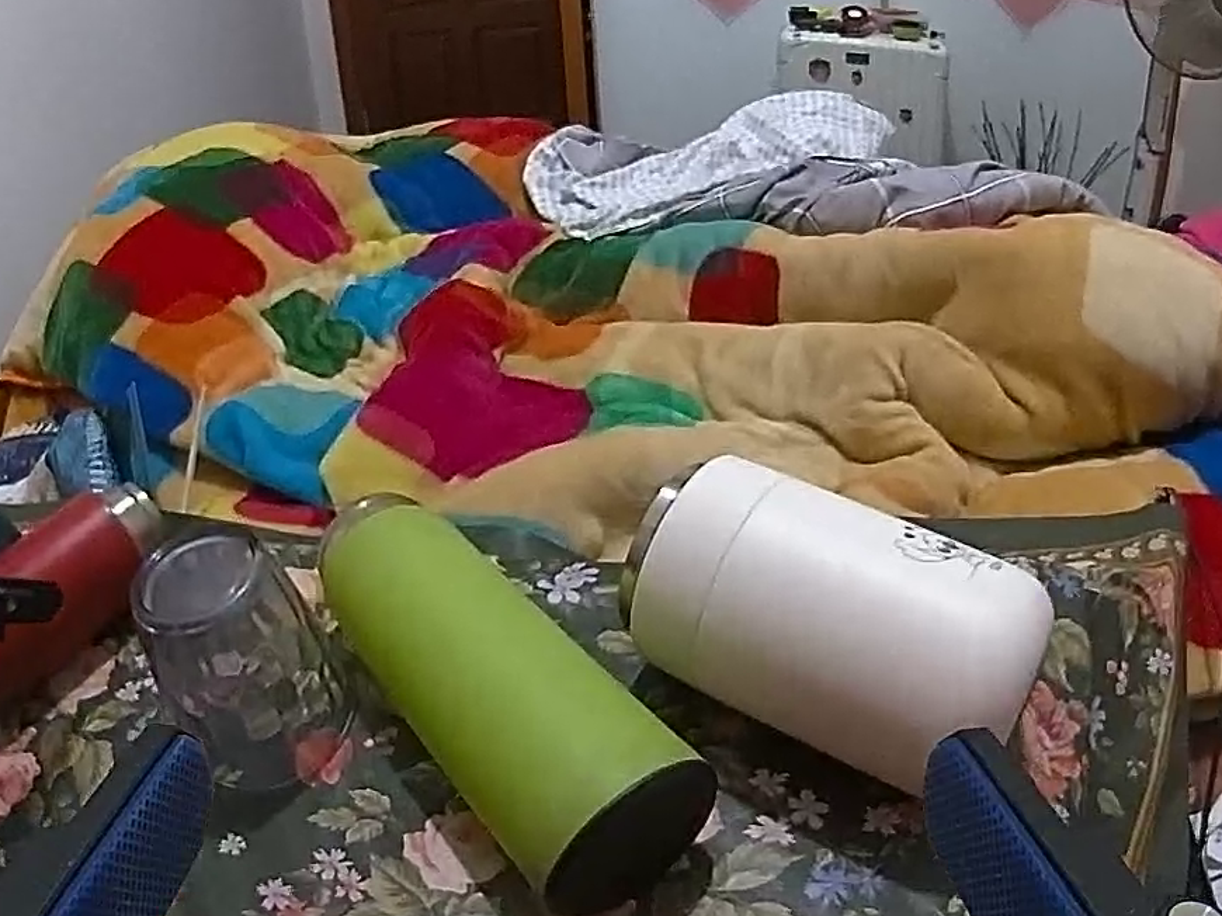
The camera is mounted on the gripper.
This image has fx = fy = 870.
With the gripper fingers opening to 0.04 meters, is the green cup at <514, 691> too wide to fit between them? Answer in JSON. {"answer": true}
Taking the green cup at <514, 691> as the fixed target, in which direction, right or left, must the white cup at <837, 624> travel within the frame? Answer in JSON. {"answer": "left"}
